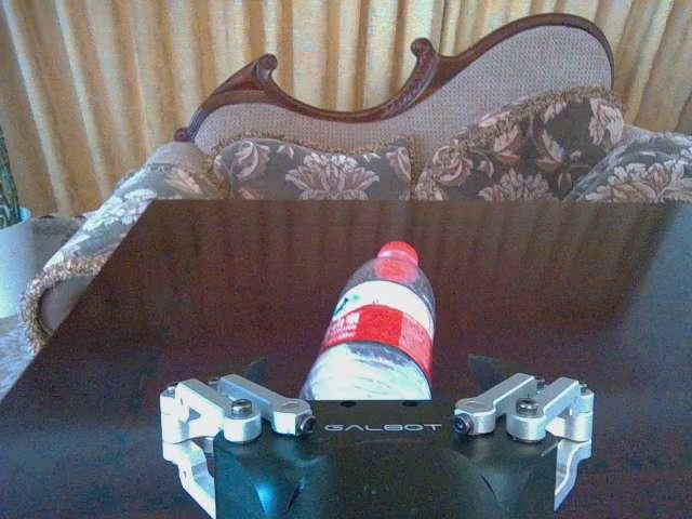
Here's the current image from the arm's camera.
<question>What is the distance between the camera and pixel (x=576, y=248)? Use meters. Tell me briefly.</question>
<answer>0.44 m, roughly.</answer>
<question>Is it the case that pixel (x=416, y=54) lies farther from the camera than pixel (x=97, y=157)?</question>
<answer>nope</answer>
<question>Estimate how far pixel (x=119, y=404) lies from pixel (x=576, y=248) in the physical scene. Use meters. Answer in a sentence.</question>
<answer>It's about 0.43 m.</answer>
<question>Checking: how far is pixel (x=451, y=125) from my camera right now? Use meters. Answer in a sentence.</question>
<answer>I'd estimate 1.56 m.</answer>
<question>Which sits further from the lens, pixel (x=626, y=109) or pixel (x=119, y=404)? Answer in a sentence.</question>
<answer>It would be pixel (x=626, y=109).</answer>
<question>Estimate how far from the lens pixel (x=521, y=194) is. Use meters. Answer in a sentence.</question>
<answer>It's 1.45 m away.</answer>
